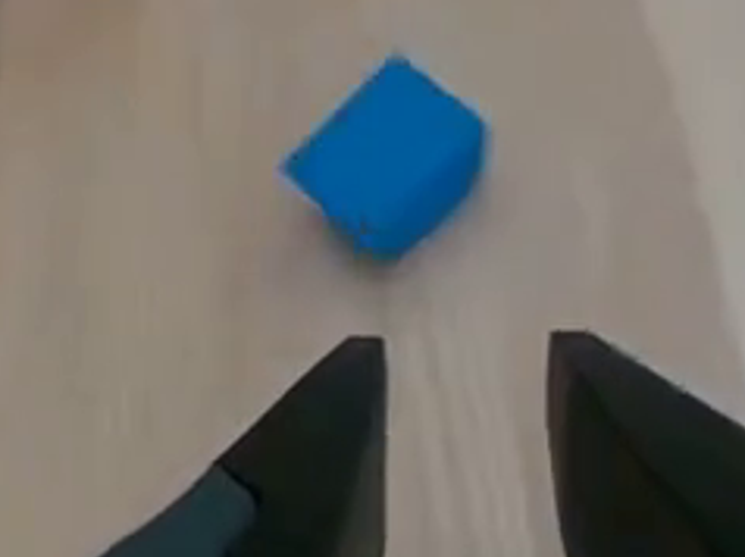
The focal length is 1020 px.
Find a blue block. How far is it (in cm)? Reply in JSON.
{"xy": [392, 161], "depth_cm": 22.4}
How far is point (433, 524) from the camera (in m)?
0.21
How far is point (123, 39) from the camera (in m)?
0.30
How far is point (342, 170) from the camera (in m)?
0.23
